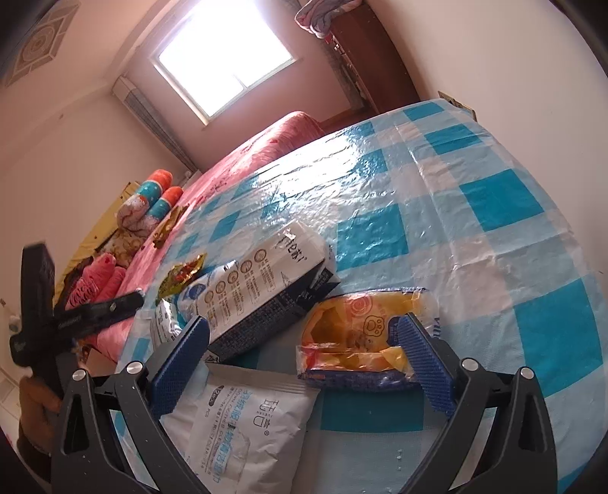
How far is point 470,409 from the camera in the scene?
0.136 feet

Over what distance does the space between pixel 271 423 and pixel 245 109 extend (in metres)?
2.964

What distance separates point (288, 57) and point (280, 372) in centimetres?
284.7

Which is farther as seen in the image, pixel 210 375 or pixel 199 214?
pixel 199 214

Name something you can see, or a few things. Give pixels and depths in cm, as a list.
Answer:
- white pouch pack [243,425]: 10.5 cm
- carton [262,281]: 16.1 cm
- orange wrapper [361,334]: 11.8 cm

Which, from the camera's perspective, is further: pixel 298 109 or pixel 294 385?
pixel 298 109

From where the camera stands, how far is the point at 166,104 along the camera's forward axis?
88.57 inches

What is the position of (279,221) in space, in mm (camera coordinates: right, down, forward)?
(-32, -35, 271)

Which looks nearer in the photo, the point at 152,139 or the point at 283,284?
the point at 283,284

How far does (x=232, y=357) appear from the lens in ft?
0.526

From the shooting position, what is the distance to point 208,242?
1.169 ft

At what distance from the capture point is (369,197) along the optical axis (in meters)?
0.210

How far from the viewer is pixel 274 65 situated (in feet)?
6.576

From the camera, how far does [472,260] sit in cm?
11.9

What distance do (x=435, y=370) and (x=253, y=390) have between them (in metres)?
0.110

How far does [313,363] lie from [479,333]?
0.092 m

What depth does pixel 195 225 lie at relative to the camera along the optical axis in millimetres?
456

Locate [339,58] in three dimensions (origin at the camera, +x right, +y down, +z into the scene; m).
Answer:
(0.332, -1.927, 1.726)
